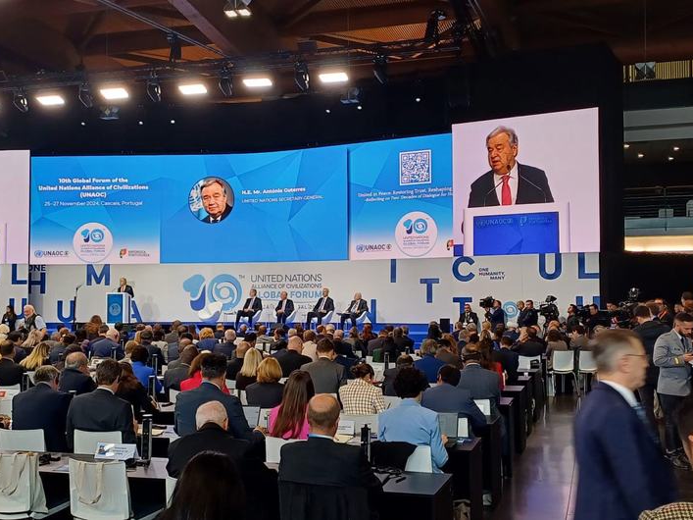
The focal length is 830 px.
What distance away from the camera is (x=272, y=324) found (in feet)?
66.4

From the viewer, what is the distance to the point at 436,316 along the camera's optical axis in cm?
1863

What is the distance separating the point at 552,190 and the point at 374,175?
431 centimetres

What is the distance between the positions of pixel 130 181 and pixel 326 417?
17.1 m

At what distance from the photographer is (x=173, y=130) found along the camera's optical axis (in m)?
20.6

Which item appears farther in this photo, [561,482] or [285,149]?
[285,149]

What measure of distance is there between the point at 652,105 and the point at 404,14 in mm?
8346

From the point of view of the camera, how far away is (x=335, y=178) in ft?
61.9

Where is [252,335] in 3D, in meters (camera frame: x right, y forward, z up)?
(-1.44, 12.63, -1.15)

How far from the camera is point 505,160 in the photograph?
1607cm

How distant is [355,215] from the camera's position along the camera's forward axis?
1857cm

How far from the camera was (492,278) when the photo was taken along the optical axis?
17.7 metres

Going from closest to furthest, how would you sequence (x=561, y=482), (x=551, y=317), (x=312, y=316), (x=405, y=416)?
(x=405, y=416) → (x=561, y=482) → (x=551, y=317) → (x=312, y=316)

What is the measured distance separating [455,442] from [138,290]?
1666 centimetres

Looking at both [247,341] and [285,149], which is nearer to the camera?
[247,341]

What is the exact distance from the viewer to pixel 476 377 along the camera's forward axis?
7.43m

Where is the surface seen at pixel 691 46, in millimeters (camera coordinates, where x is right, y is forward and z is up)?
(7238, 17509, 4474)

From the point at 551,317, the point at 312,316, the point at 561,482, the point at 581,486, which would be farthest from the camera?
the point at 312,316

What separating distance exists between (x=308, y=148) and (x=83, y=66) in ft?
19.2

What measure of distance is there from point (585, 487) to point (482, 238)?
13.6 metres

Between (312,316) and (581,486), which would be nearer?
(581,486)

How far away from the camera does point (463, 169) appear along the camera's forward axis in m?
16.5

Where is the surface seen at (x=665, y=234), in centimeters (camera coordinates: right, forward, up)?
(806, 2112, 66)
